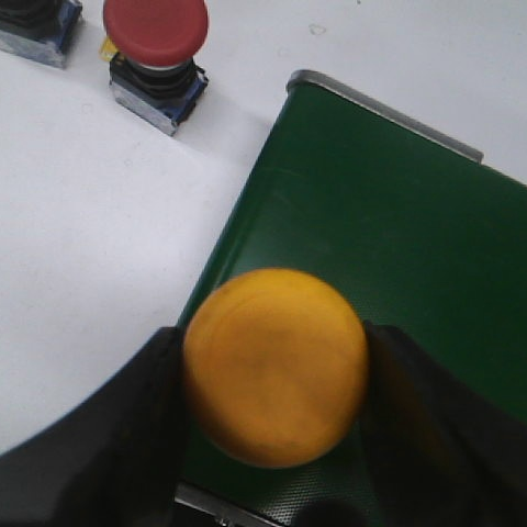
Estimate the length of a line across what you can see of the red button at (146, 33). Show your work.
Real size ≈ 3.5 cm
Edge pixels: (108, 33), (205, 33)
Size in the image = 205 - 108 = 97 px
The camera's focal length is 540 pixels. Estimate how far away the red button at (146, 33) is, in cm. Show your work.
Distance = focal length * real size / size in the image = 540 * 3.5 / 97 = 19.5 cm
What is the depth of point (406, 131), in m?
0.21
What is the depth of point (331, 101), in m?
0.21
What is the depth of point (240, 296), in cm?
11.1
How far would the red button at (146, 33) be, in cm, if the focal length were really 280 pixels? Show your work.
Distance = focal length * real size / size in the image = 280 * 3.5 / 97 = 10.1 cm
